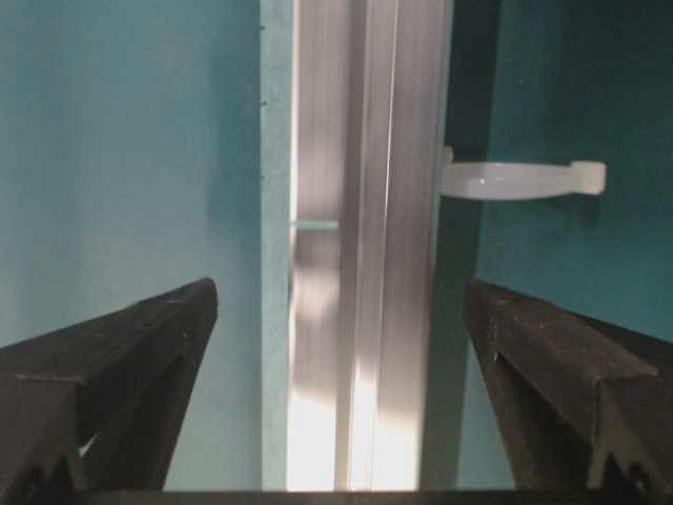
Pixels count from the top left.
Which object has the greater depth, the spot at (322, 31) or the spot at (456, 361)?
The spot at (456, 361).

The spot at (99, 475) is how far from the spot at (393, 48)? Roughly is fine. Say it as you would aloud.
Nine centimetres.

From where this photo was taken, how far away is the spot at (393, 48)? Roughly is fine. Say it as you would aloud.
Thirteen centimetres.

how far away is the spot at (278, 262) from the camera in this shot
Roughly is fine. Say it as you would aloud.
Nineteen centimetres.

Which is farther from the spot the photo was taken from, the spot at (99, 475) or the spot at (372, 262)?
The spot at (372, 262).

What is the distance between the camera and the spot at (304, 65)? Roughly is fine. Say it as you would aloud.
Thirteen centimetres.

